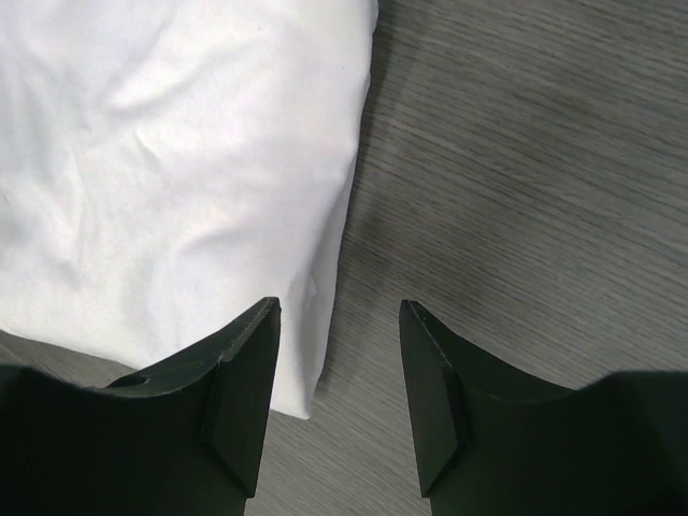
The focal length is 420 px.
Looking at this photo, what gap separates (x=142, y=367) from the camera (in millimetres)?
199

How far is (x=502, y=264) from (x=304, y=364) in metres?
0.095

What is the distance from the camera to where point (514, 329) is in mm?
179

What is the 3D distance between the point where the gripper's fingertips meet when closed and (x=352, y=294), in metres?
0.053

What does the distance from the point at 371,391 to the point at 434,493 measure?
0.379ft

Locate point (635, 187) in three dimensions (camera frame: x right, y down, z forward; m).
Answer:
(0.108, -0.026, 0.156)

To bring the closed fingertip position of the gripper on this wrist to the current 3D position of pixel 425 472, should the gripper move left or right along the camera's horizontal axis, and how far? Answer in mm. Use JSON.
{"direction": "right", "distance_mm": 22}

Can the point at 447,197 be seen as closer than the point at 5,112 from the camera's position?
Yes

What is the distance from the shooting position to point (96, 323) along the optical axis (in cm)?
19.8

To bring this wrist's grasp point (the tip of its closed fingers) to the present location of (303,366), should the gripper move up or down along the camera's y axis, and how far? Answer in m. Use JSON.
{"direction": "down", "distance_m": 0.029}

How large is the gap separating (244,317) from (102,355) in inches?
5.17

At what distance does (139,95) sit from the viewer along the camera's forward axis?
0.185 metres

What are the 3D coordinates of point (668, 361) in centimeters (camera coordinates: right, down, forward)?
(12.5, 4.0, 16.2)

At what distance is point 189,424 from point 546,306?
153 millimetres

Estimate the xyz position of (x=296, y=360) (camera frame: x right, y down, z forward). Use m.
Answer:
(-0.021, 0.043, 0.178)

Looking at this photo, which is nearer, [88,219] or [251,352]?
[251,352]

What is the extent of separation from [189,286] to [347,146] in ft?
0.295

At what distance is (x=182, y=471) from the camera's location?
0.066 m

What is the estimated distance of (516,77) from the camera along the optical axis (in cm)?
16.3

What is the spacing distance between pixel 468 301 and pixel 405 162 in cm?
6.6

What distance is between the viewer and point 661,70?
0.483 feet

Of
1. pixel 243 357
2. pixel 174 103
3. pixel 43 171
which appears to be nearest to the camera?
pixel 243 357

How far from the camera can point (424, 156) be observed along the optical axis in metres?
0.180

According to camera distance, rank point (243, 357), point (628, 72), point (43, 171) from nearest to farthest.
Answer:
1. point (243, 357)
2. point (628, 72)
3. point (43, 171)

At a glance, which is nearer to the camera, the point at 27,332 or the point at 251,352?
the point at 251,352

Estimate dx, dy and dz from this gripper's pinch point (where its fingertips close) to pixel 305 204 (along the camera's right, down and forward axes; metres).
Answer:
(-0.013, -0.039, 0.023)

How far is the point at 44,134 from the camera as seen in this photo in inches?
8.26
